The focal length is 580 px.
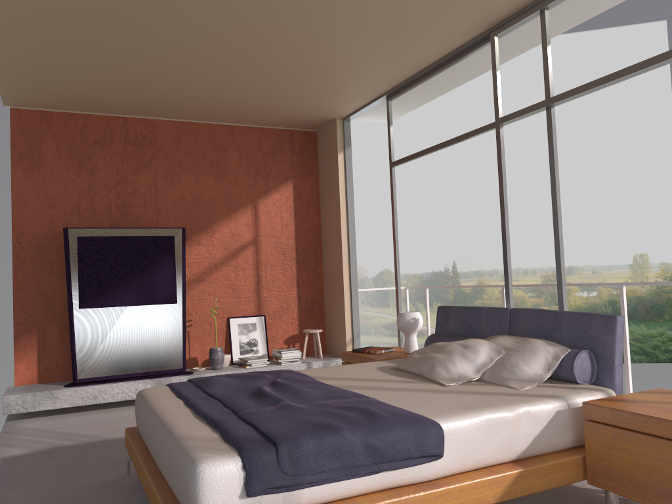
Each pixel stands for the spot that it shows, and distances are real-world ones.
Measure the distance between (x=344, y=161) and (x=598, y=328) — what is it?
4297 millimetres

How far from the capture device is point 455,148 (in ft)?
76.8

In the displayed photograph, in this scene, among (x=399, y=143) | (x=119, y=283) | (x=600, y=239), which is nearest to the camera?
(x=119, y=283)

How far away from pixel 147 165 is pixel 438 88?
3335mm

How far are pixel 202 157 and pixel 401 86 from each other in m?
2.52

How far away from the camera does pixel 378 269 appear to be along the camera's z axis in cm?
2399

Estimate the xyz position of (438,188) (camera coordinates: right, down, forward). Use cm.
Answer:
(412, -256, 2352)

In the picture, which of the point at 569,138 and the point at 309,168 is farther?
the point at 569,138

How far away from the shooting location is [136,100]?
238 inches

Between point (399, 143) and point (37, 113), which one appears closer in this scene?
point (37, 113)

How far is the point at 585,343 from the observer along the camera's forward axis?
11.0ft

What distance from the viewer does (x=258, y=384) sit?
3.43 meters

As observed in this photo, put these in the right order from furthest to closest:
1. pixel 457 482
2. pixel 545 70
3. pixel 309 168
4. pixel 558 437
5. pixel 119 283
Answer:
pixel 309 168 → pixel 119 283 → pixel 545 70 → pixel 558 437 → pixel 457 482

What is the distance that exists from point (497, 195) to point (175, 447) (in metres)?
21.9

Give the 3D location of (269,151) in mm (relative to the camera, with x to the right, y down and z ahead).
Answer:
(-831, -1248, 7257)

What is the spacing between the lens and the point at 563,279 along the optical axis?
411 centimetres

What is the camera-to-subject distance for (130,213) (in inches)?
256

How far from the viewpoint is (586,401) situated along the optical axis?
2.79 metres

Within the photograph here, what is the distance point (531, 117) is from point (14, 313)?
2089cm

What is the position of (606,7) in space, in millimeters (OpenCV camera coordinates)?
(2034, -1842, 4384)

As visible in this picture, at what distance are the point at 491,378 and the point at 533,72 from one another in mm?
22028

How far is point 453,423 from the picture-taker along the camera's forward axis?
8.48ft

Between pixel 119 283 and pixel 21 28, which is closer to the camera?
pixel 21 28
